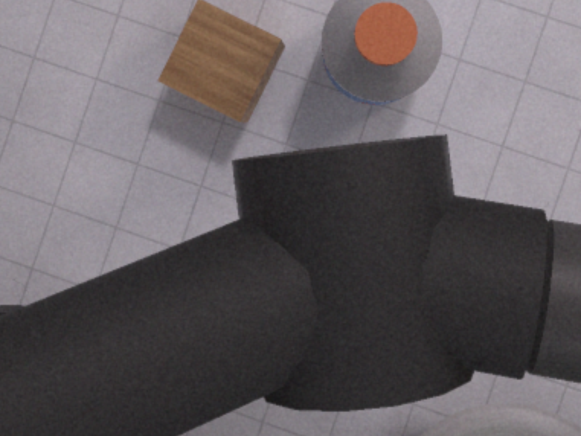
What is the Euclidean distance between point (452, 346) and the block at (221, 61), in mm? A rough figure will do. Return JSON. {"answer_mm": 255}
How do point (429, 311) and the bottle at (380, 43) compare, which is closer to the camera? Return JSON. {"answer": "point (429, 311)"}
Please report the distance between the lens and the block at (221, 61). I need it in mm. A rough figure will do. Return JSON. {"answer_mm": 565}
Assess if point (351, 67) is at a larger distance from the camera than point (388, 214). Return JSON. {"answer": true}
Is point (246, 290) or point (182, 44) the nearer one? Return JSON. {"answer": "point (246, 290)"}
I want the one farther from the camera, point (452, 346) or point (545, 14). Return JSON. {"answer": "point (545, 14)"}
